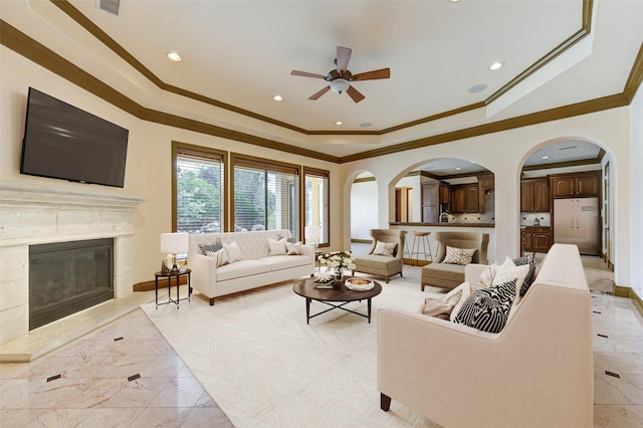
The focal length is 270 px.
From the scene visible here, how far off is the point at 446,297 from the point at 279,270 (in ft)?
9.91

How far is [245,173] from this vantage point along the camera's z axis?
18.6ft

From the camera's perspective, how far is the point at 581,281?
1192 millimetres

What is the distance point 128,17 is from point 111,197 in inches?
85.6

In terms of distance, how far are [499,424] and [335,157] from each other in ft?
22.4

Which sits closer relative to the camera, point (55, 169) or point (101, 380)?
point (101, 380)

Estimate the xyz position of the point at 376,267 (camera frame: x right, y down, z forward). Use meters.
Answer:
(1.01, 0.99, 4.88)

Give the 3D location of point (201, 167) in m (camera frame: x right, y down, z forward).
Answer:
(-2.28, -0.89, 5.04)

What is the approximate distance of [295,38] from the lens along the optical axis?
296 centimetres

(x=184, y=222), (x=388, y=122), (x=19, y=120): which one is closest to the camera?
(x=19, y=120)

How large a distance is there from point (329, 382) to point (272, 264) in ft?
8.56

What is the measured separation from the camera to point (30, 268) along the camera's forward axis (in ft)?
9.14

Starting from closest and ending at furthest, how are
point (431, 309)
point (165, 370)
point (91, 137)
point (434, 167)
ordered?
point (431, 309) → point (165, 370) → point (91, 137) → point (434, 167)

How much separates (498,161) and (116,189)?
6387mm

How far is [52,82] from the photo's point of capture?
2973 millimetres

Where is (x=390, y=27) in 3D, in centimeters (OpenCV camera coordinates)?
(72, -196, 279)

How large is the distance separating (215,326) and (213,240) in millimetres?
1680

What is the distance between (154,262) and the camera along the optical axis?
4.42 metres

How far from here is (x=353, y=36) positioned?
115 inches

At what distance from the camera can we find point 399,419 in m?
1.65

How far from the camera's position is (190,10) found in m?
2.56

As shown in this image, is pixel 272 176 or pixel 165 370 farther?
pixel 272 176
